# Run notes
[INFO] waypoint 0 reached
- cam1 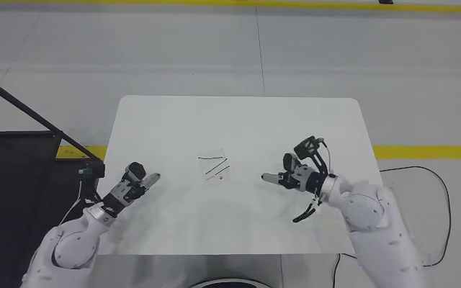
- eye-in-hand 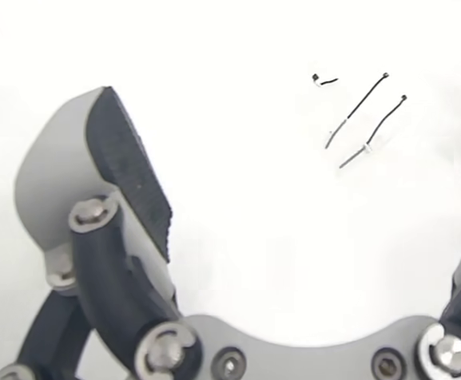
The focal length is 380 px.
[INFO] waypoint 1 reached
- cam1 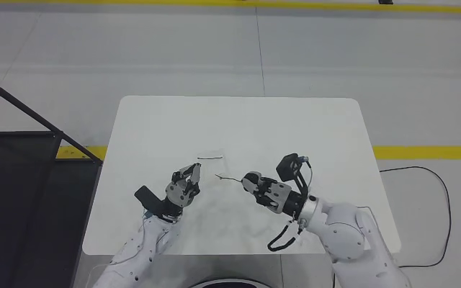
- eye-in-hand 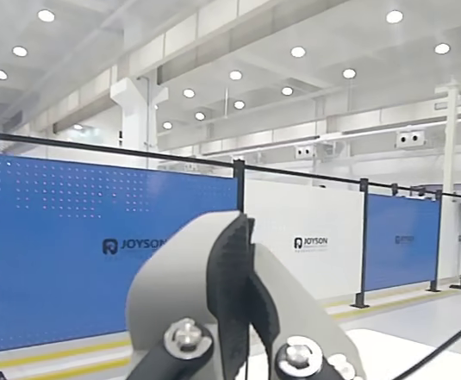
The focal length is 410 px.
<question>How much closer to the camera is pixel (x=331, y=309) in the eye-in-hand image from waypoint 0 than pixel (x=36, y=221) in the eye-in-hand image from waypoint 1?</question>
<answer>1.796m</answer>
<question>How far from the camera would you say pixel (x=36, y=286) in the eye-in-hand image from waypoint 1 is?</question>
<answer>roughly 2.027m</answer>
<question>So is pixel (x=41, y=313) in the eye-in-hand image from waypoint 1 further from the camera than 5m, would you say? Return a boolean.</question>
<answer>false</answer>
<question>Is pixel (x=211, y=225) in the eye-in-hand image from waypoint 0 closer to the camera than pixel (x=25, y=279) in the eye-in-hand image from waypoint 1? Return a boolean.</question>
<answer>true</answer>
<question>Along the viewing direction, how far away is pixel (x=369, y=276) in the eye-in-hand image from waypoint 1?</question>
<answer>roughly 3.483m</answer>
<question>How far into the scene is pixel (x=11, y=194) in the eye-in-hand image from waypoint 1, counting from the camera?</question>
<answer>roughly 2.011m</answer>
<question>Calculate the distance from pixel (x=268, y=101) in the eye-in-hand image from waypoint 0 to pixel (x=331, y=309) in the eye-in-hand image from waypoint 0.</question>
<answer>roughly 0.159m</answer>
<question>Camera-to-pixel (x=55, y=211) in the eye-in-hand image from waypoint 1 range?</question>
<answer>roughly 2.113m</answer>
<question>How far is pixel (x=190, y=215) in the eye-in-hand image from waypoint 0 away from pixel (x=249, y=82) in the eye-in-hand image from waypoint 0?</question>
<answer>roughly 0.123m</answer>
